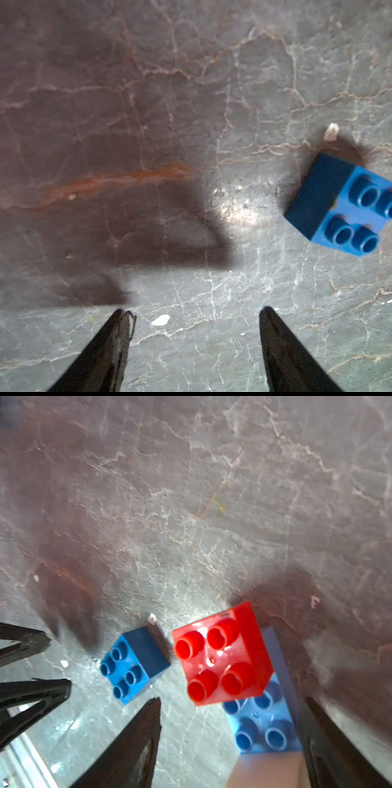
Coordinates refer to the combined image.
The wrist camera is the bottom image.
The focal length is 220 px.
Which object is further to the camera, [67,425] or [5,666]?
[5,666]

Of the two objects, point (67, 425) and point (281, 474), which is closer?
point (281, 474)

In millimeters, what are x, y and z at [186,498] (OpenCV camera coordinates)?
(-4, -52, 132)

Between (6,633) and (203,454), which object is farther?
(6,633)

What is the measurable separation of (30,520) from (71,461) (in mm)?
76

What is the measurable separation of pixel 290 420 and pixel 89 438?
14.6cm

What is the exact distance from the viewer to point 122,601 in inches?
6.70

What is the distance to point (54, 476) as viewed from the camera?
20.0cm

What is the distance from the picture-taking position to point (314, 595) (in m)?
0.098

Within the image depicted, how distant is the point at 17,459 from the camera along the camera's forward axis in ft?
0.749

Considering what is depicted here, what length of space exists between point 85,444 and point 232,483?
0.417 feet

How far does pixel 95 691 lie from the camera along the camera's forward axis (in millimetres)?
199

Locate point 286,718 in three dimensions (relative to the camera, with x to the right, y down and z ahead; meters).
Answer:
(0.040, 0.052, 0.093)

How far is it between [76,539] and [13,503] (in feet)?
0.335

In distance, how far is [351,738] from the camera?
9.5 centimetres

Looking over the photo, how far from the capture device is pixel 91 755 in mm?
211

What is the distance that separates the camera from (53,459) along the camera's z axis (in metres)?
0.198
